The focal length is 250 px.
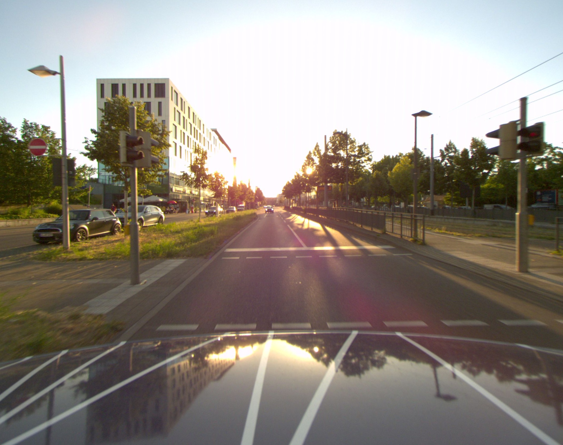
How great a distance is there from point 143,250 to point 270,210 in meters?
41.5

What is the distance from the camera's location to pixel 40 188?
17446mm

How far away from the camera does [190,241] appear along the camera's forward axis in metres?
9.76

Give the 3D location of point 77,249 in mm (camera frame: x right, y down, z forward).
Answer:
(-7470, 972, 8812)

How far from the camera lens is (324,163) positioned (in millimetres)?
20491

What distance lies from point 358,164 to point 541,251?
12.8m

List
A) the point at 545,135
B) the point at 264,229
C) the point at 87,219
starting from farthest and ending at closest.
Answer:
1. the point at 264,229
2. the point at 87,219
3. the point at 545,135

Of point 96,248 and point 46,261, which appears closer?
point 46,261

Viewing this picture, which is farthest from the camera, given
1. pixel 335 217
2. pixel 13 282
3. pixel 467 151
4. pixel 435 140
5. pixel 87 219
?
pixel 435 140

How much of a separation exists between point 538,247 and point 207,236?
12575 millimetres

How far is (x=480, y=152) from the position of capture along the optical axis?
2012 cm

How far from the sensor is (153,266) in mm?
6913

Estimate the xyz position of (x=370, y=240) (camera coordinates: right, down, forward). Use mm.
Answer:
(3752, 741, 10669)

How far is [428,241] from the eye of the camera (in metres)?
9.76

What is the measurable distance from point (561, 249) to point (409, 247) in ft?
15.1

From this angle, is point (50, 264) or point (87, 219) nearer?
point (50, 264)

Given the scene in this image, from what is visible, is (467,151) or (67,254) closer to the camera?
(67,254)

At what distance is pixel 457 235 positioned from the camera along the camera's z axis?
1175 cm

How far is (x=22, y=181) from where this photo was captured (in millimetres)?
16901

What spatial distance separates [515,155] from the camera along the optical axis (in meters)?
5.19

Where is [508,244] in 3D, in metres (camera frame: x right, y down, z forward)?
(8.24, 0.77, 9.38)

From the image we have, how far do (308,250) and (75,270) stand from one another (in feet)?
22.9

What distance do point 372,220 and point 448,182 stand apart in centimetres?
4106
